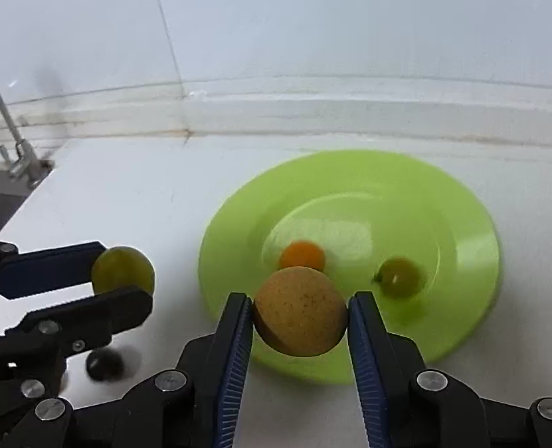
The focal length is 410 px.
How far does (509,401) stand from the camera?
19.9cm

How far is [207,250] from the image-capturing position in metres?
0.305

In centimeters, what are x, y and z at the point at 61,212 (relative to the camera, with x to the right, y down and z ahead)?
(-23.5, -0.9, 40.5)

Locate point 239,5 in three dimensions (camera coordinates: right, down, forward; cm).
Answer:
(-3.8, -21.3, 36.0)

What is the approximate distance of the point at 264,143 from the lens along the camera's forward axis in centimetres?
43.1

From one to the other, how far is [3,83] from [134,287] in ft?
1.888

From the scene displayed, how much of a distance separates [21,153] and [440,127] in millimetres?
512

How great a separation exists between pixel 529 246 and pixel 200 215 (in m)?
0.280

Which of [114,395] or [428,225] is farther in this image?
[428,225]

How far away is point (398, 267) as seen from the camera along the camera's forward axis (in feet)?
0.831

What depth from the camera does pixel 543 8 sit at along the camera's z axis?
0.274 meters

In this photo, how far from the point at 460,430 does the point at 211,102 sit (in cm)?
42.6

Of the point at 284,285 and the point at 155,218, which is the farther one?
the point at 155,218

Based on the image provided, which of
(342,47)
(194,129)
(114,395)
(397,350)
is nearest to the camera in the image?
(397,350)

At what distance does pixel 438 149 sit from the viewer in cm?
38.0

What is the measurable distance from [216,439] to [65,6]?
0.508 metres

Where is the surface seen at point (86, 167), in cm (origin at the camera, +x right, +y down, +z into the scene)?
(-23.4, -6.6, 46.3)

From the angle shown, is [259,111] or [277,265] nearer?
[277,265]

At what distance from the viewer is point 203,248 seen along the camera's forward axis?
306 millimetres

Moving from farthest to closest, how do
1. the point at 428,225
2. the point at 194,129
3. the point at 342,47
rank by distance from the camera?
the point at 194,129, the point at 342,47, the point at 428,225

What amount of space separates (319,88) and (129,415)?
0.385 meters

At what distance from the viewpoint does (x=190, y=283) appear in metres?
0.310

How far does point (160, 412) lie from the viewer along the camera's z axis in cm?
7.0
